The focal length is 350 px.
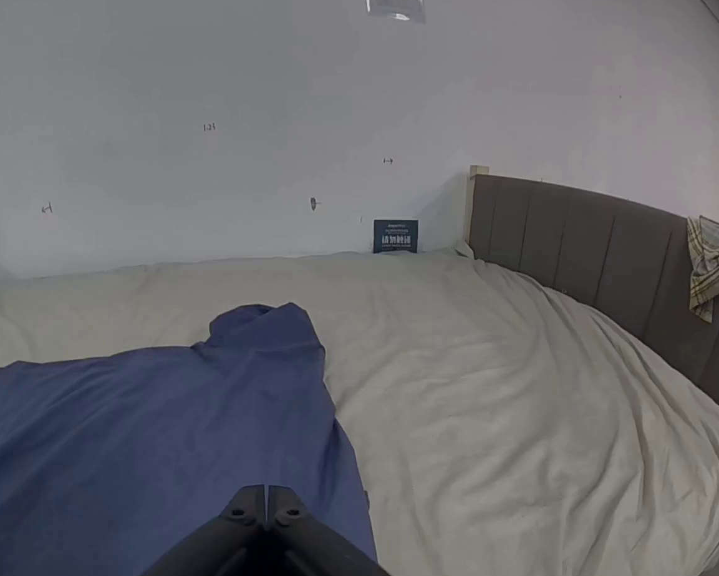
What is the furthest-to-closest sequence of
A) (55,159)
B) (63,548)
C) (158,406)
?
(55,159) → (158,406) → (63,548)

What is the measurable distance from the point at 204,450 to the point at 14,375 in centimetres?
39.8

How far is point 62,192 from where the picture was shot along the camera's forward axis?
0.912 metres

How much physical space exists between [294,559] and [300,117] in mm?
1227

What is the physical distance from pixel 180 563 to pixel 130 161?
4.132 feet

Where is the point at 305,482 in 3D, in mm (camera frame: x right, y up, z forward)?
(-47, -190, 309)

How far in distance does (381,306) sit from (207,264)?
1.951 feet

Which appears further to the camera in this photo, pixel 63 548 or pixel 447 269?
pixel 447 269

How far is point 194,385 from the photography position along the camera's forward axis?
43.5 centimetres

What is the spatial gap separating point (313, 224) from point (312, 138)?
0.301 m

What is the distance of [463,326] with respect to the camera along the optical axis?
0.682 metres

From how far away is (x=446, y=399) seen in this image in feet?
1.539

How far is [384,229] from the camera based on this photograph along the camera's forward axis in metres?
1.303

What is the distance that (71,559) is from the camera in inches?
6.66

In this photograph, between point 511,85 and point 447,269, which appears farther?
point 511,85

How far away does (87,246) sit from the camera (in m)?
0.997

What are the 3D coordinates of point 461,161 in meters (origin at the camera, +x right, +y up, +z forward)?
(0.407, 0.484, 1.308)

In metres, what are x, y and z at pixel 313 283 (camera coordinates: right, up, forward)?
(-0.114, 0.011, 0.882)

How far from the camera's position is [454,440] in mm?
395

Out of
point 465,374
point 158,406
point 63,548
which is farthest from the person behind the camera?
point 465,374

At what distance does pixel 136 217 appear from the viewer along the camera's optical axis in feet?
3.381

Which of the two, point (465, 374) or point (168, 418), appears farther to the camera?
point (465, 374)

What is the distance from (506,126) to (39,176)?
5.844ft
